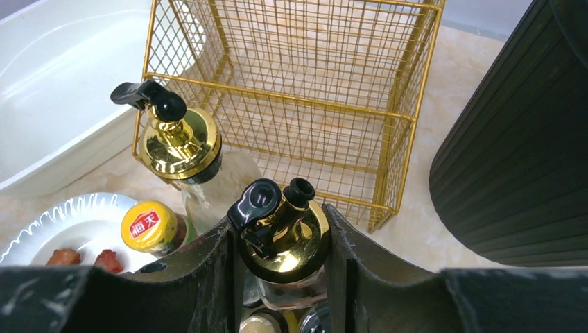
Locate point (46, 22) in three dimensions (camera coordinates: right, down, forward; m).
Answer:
(-0.393, -0.232, 0.471)

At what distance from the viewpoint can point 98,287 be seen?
0.04 m

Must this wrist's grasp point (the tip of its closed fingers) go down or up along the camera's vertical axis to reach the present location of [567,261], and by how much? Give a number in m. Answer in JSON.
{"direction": "down", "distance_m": 0.057}

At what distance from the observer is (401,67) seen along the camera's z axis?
0.40 meters

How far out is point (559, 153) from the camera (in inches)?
6.87

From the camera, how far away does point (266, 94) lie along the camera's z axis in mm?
268

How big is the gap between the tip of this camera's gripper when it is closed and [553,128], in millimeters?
162

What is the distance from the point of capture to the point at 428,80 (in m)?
0.46

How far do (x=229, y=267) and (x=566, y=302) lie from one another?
0.08m

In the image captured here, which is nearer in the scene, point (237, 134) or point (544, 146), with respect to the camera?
point (544, 146)

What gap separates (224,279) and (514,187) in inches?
9.14

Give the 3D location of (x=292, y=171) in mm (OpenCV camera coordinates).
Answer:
(-2, 3, 406)

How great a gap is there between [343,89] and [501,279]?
44.7 centimetres

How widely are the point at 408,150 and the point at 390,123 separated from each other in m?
0.19

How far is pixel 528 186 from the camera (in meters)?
0.21

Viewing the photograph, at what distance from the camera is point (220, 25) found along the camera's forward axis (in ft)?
1.32

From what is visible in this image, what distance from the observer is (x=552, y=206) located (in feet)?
0.66

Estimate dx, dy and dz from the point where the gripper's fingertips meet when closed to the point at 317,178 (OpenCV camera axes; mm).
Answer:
(34, -7, 250)

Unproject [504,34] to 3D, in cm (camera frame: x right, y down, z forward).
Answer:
(35.5, -22.6, 49.9)

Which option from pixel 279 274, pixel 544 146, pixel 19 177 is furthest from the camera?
pixel 19 177

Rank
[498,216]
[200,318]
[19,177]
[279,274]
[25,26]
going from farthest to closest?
[25,26] > [19,177] > [498,216] > [279,274] > [200,318]

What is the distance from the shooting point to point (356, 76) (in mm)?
465

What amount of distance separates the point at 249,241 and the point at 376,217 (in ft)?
0.85

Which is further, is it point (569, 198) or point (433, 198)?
point (433, 198)

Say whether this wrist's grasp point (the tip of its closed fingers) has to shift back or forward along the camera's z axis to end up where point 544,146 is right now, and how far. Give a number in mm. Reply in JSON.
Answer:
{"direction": "forward", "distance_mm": 34}

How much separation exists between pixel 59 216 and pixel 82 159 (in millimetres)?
74

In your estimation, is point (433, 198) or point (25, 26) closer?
point (433, 198)
